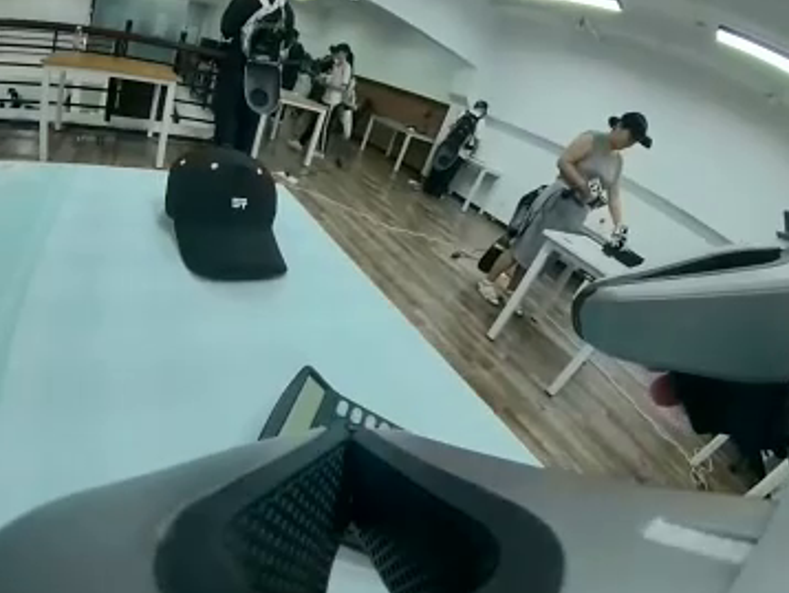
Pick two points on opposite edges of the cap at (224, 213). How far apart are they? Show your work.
Actual size ≈ 15.9 cm
Endpoints: (169, 220), (277, 208)
Size in the image = √((277 − 169)² + (220 − 208)²) = 109 px
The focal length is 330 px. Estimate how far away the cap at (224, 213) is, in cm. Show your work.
Distance = focal length × actual size ÷ size in the image = 330 × 15.9 ÷ 109 = 48.1 cm
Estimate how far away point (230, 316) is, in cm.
36.8
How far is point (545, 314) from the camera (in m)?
2.62
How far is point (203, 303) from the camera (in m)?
0.37
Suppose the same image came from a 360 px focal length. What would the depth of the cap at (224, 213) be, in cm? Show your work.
Distance = focal length × actual size ÷ size in the image = 360 × 15.9 ÷ 109 = 52.5 cm
